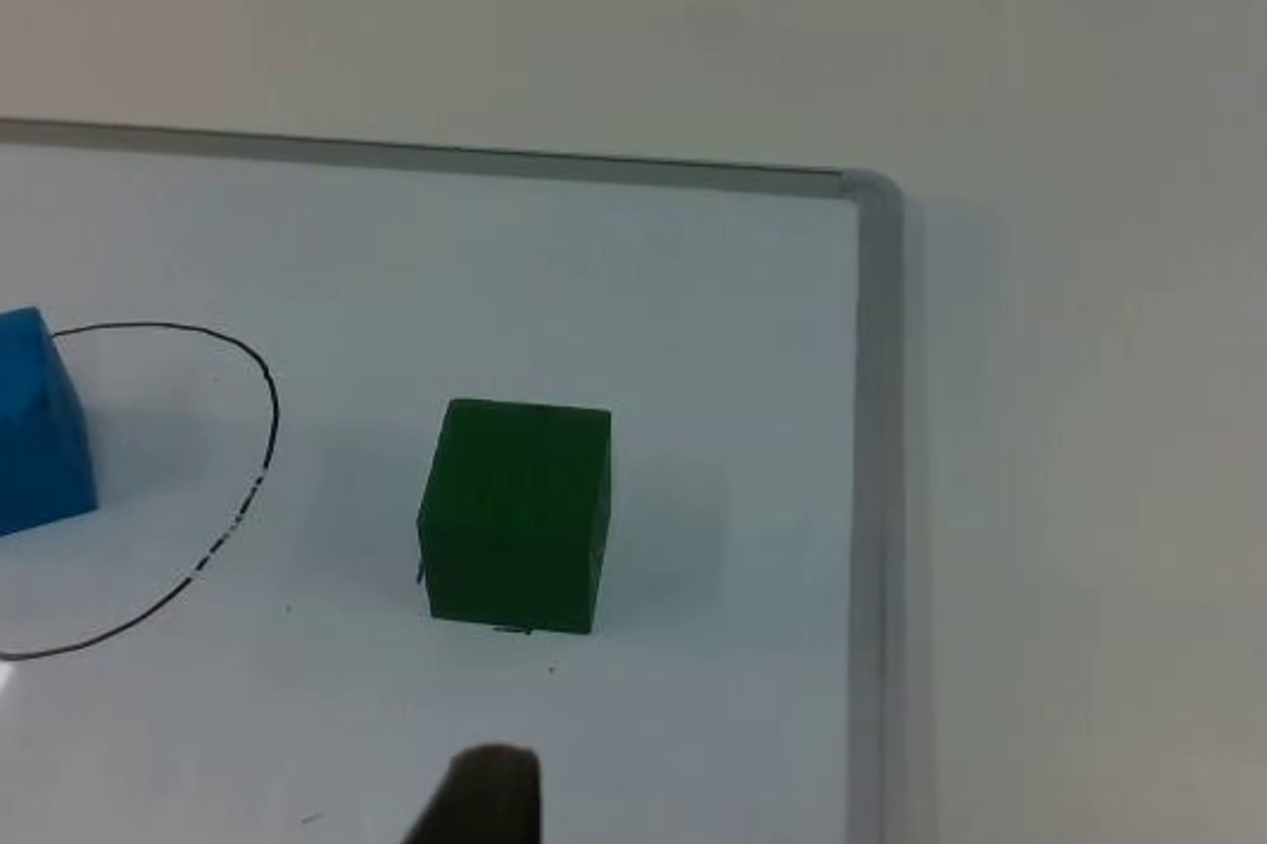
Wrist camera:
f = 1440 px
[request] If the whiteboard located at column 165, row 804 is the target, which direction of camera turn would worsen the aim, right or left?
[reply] right
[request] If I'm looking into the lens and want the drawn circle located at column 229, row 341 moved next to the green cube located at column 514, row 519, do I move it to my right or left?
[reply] left
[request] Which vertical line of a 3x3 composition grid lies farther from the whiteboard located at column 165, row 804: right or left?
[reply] right
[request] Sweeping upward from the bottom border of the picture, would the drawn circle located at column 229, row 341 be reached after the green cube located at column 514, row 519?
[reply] yes
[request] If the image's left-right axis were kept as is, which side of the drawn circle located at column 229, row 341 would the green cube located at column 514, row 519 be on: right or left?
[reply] right
